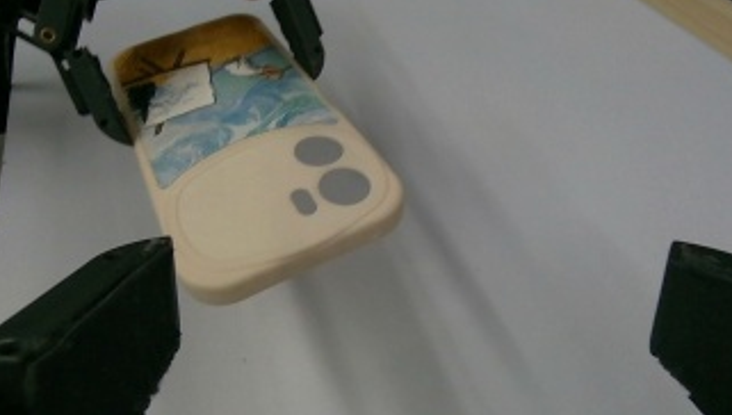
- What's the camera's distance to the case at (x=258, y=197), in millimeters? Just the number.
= 172
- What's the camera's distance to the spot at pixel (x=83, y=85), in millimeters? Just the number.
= 190
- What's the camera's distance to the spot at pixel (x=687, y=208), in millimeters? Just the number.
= 266
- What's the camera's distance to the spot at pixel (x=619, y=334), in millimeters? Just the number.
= 228
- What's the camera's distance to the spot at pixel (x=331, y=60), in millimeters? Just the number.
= 386
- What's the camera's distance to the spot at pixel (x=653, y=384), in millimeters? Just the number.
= 213
